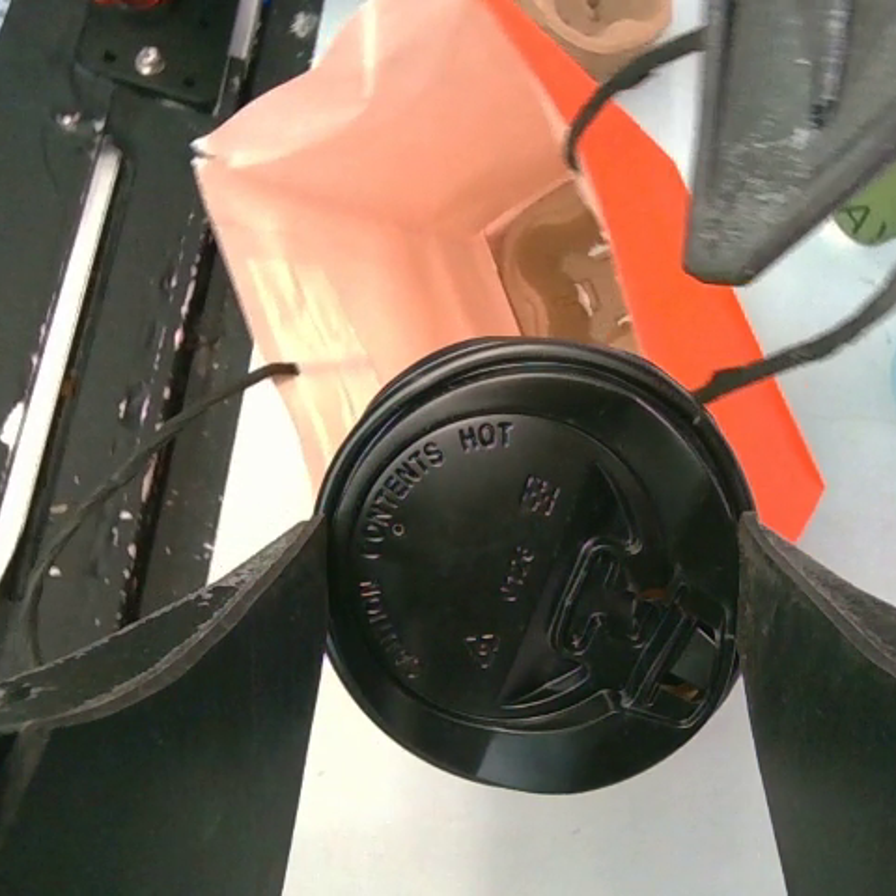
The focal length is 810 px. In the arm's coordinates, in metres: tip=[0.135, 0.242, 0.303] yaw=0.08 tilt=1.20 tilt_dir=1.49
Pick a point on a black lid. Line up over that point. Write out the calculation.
Black lid: at (529, 562)
Spot straight below the gripper: (534, 539)
Gap right in the image ≈ -0.002 m
Gap up in the image ≈ -0.005 m
Image right, in the arm's axes = (cos(yaw), sin(yaw)) = (cos(0.08), sin(0.08)) = (0.997, 0.080)
Image up, in the arm's axes = (-sin(yaw), cos(yaw)) = (-0.080, 0.997)
Move = gap right * image right + gap up * image up = -0.002 * (0.997, 0.080) + (-0.005) * (-0.080, 0.997) = (-0.002, -0.005) m
Goal = tip + move = (0.135, 0.242) + (-0.002, -0.005) = (0.133, 0.237) m
Distance to move = sqrt((-0.002)^2 + (-0.005)^2) = 0.005 m
Lined up to begin with (within 0.02 m)? 0.005 < 0.02, so yes
